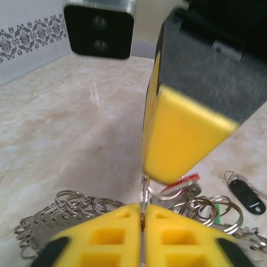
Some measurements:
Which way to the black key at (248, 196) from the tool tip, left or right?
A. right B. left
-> A.
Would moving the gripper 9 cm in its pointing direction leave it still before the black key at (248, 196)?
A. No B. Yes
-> B.
